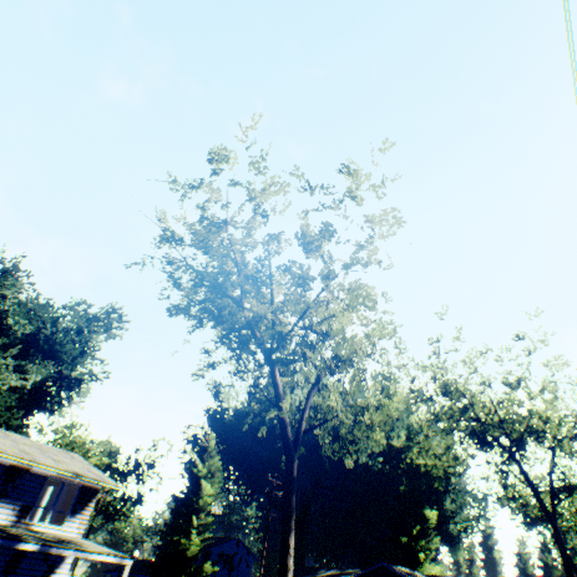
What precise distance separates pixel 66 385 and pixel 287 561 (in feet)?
107

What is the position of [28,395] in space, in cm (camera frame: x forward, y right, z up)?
(4080, -2381, -958)

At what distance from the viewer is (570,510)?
1957 inches

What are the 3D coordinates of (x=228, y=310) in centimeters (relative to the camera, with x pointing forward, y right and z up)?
(2357, -325, -113)

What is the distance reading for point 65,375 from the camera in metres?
42.4

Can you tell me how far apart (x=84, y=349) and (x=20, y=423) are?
1055cm

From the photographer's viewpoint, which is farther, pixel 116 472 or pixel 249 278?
pixel 116 472

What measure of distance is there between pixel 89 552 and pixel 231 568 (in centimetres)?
5357

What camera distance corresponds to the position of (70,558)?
26.2m

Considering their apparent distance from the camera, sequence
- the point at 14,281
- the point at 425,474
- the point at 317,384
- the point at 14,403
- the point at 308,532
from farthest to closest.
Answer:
the point at 308,532 → the point at 425,474 → the point at 14,281 → the point at 14,403 → the point at 317,384

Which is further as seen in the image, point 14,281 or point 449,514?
point 449,514

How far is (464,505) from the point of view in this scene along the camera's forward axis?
224ft

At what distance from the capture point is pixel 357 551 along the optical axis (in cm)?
6757

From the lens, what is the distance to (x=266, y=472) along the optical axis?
63.5 metres

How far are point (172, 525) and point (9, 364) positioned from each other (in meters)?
25.2

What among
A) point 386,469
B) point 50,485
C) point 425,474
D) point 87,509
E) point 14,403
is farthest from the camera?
point 425,474

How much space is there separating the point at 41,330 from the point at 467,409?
44.5 m

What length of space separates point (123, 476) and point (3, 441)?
4123cm

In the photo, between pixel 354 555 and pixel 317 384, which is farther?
pixel 354 555

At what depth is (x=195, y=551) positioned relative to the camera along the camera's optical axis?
47.8 m

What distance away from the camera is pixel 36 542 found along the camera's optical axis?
2029 centimetres

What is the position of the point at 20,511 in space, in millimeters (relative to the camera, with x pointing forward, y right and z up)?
(24628, -14347, -11917)

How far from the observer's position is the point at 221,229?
20.7 meters
